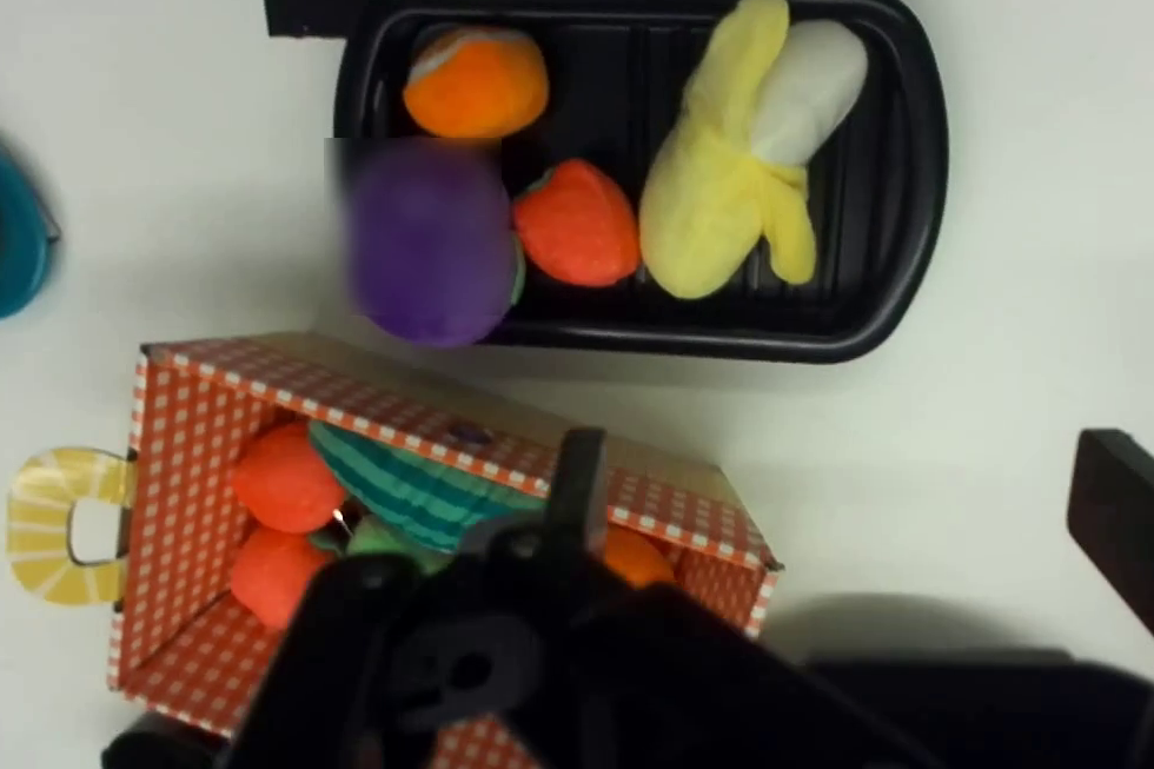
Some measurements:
Question: Determine whether the orange toy near <478, 84> is narrower than 1.3 inches.
Answer: no

Question: depth from camera for the orange toy near <478, 84>
Answer: 13.2 inches

Question: How far from the camera would you say the red toy near <578, 223> is?
Answer: 14.0 inches

Question: How far off is the red-checked basket near <177, 475> from whoever took this picture?
Answer: 14.9 inches

Question: Hey, how wide's the red toy near <578, 223>?
Answer: 1.9 inches

Question: What's the distance between the orange toy near <478, 84> and the red toy near <578, 223>?
Answer: 2.6 inches

Question: The yellow banana toy near <713, 181> is how far from the camera?
Answer: 13.0 inches

Question: How far from the black tray near <924, 157> is the yellow banana toy near <713, 181>?
Answer: 3.4 inches

